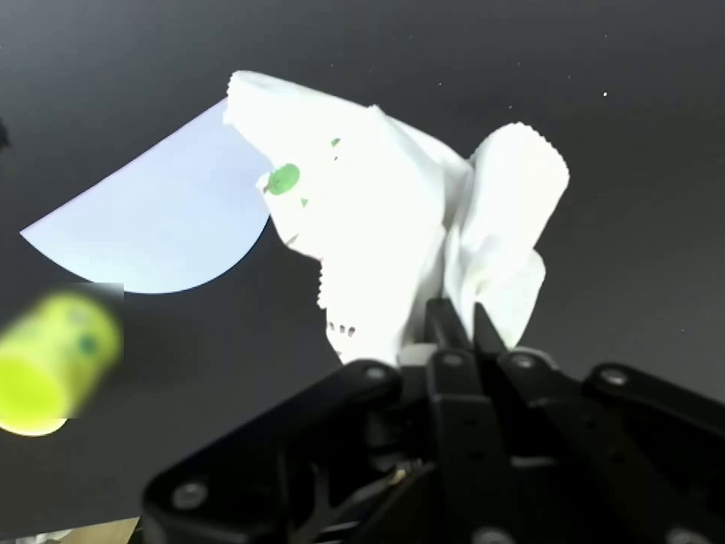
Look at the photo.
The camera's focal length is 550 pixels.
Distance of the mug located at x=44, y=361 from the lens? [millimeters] 447mm
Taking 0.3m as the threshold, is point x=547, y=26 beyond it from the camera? Yep
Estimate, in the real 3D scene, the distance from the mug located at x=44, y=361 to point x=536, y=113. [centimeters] 43.6cm
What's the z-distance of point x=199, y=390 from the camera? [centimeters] 56.0cm
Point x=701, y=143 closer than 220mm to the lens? Nope
